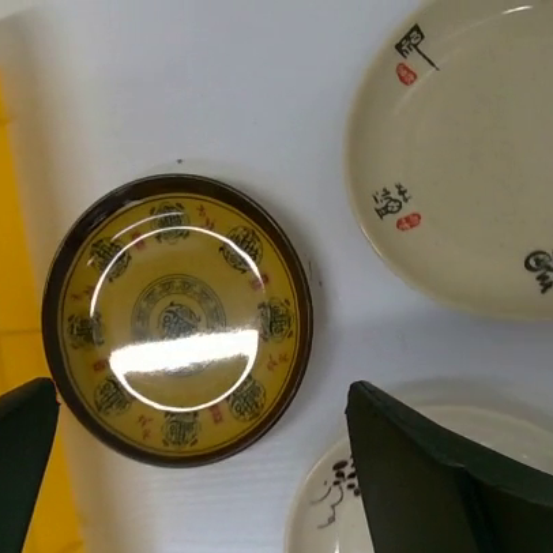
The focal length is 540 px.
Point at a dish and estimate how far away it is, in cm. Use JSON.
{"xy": [176, 307], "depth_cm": 28.8}
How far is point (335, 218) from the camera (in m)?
0.263
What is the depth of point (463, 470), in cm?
8.3
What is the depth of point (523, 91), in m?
0.232
